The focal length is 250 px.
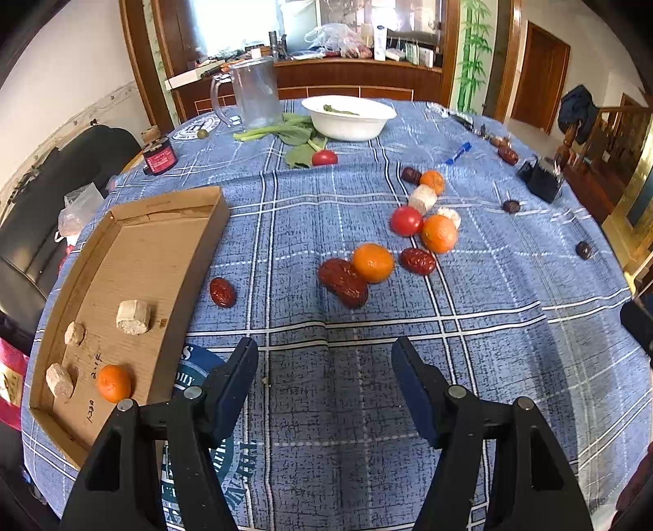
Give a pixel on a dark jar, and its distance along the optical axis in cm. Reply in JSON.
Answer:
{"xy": [160, 156], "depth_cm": 33.7}

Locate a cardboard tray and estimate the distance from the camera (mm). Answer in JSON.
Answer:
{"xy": [172, 241], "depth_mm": 249}

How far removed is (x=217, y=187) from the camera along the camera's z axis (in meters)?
0.235

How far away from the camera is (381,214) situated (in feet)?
0.840

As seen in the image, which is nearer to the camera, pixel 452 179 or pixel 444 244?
pixel 444 244

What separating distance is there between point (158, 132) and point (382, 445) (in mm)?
519

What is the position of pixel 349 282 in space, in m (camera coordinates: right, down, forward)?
(0.018, 0.006, 0.182)

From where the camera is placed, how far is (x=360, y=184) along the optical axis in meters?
0.289

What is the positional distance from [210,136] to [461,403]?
571 mm

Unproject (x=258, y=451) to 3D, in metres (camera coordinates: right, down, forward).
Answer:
(-0.045, 0.118, 0.133)

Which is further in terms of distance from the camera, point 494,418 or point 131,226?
point 131,226

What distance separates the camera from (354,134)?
337mm

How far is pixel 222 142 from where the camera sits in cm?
40.0

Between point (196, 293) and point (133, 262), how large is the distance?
0.405 feet

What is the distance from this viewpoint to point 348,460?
0.129 metres

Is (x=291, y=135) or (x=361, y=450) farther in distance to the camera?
(x=291, y=135)

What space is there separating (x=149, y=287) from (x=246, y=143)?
0.975 ft

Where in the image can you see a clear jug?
(255, 94)

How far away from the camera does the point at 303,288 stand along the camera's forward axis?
7.97 inches

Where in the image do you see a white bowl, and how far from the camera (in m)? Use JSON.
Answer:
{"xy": [348, 116], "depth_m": 0.298}

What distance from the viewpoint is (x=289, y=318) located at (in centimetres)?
19.0
